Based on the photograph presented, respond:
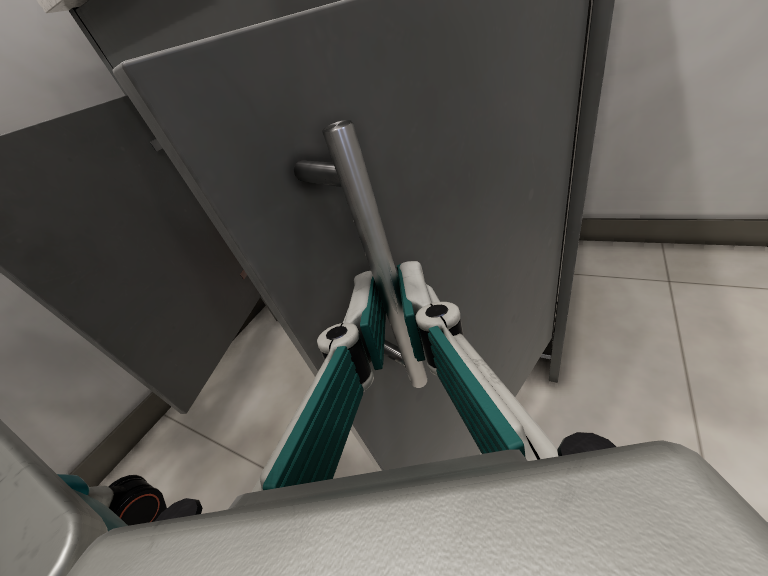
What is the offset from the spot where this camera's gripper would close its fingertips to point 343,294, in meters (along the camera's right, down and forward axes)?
(-0.029, -0.002, 0.029)

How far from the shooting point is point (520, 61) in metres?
0.269

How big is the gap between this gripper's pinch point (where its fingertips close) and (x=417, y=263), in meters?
0.024

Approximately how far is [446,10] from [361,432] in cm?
29.5

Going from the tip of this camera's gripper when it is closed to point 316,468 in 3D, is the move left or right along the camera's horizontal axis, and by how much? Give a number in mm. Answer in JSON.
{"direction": "left", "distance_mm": 23}

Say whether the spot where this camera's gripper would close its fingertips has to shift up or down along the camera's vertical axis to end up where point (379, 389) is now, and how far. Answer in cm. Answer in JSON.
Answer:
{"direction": "down", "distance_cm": 7.6}

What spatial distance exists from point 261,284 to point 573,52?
395 mm

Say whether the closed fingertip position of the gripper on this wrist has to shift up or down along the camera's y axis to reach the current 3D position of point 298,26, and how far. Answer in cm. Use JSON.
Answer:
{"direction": "up", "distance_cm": 11.6}

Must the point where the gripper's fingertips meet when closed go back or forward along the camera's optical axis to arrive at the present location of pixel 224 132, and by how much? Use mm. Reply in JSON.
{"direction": "back", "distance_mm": 44}

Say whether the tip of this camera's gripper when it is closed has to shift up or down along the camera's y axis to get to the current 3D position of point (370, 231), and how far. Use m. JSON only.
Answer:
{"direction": "up", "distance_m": 0.031}

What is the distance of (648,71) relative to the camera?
29.90 inches

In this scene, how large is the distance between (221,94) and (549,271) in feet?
1.647

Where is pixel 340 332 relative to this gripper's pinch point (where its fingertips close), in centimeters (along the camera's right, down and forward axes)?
(-2.1, 1.1, -4.5)

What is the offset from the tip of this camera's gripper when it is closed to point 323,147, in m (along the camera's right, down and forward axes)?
(-0.034, -0.076, -0.010)

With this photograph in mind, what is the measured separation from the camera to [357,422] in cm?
25.3

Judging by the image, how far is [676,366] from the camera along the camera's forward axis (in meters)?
0.705

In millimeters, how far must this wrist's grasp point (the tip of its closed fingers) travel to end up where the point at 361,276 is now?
21

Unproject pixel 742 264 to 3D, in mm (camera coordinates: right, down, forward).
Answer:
(945, -62, 857)

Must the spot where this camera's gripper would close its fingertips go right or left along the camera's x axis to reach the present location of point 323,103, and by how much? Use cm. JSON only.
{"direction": "left", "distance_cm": 3.3}

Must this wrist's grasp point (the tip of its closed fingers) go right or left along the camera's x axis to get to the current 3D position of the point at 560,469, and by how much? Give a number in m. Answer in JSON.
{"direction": "right", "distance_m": 0.020}
